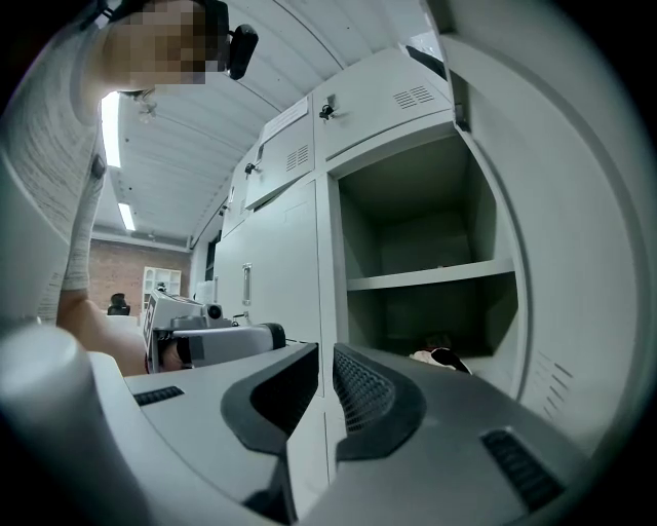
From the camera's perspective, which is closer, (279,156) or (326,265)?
(326,265)

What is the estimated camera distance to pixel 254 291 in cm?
36.4

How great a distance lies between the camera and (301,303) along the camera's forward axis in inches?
10.75

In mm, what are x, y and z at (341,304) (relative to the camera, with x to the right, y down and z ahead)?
(23, 61, 242)

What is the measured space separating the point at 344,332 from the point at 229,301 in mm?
408

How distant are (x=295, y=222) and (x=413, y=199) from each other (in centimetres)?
31.5

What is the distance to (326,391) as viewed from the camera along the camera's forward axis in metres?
0.223

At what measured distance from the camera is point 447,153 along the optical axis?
0.204m

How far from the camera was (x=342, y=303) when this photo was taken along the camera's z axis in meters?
0.244

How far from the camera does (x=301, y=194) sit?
0.309 meters

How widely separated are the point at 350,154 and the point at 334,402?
0.440 metres

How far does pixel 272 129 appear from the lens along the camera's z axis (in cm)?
43.1

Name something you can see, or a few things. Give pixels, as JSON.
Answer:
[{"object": "belongings", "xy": [440, 358]}]

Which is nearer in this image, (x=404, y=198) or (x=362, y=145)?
(x=362, y=145)

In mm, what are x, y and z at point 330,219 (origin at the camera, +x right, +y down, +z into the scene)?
(5, -80, 257)

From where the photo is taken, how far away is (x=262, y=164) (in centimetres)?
41.6

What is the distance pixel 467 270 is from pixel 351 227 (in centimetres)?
25.5

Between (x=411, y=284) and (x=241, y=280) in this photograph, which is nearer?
(x=411, y=284)
